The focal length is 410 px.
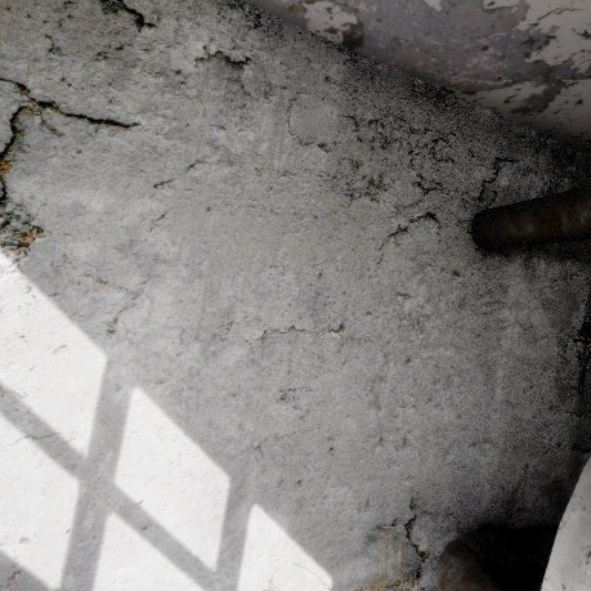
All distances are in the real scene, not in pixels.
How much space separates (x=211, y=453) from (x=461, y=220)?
4256 millimetres

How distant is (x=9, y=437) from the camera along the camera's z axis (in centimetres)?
399

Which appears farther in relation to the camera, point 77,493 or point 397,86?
point 397,86

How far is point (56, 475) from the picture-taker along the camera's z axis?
410cm

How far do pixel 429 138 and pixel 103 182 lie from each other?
155 inches

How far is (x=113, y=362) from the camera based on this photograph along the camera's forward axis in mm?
4219

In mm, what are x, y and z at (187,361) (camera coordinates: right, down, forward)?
(-1073, 659, 4416)

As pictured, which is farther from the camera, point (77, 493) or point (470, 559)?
point (470, 559)

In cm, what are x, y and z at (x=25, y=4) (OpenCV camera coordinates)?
(-242, -265, 392)

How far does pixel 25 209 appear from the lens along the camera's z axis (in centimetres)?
397

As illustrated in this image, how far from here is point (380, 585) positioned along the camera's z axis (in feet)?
16.9

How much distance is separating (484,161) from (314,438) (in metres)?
4.41

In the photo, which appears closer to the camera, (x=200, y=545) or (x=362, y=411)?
(x=200, y=545)

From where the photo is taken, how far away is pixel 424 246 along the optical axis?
17.3ft

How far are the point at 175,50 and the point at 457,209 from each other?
389 centimetres

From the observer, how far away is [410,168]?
5.19 m

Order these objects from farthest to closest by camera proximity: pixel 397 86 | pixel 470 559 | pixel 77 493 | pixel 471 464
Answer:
pixel 471 464, pixel 397 86, pixel 470 559, pixel 77 493

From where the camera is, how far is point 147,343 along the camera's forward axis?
4.30m

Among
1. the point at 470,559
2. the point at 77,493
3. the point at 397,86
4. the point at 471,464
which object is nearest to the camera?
the point at 77,493

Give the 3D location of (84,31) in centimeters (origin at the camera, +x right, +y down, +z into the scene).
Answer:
(-198, -253, 406)

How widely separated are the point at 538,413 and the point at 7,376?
6.60m

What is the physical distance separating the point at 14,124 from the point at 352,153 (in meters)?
3.35

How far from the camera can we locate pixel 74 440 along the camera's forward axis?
414 centimetres
